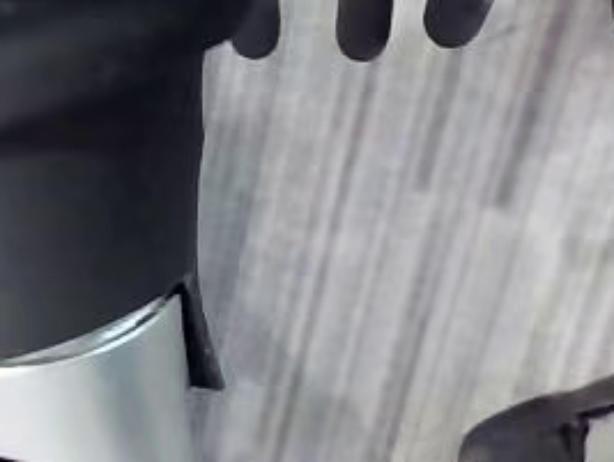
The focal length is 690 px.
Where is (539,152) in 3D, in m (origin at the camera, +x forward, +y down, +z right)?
(0.561, -0.063, 0.187)

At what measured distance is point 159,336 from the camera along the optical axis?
67 millimetres

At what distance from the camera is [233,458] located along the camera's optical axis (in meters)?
0.671

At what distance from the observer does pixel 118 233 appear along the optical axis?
0.061m

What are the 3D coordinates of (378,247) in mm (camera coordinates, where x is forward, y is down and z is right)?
(602, 13, 62)

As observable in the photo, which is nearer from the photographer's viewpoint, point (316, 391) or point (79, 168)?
point (79, 168)

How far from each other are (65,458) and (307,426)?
1.964 ft

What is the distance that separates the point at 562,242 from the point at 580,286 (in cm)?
3.8

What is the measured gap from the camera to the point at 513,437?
49.5 centimetres

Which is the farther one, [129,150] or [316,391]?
[316,391]

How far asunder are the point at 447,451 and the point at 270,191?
276 mm

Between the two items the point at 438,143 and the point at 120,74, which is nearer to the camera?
the point at 120,74

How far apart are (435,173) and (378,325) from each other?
5.56 inches

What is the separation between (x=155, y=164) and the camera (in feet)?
0.197

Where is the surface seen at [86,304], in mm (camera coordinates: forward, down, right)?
(61, 6, -19)

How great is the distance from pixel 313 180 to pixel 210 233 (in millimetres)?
113

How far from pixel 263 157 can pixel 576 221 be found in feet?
0.883

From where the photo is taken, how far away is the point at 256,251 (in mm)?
636

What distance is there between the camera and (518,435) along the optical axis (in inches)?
19.34

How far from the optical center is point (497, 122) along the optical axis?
0.567 meters

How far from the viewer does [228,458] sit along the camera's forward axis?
673 mm
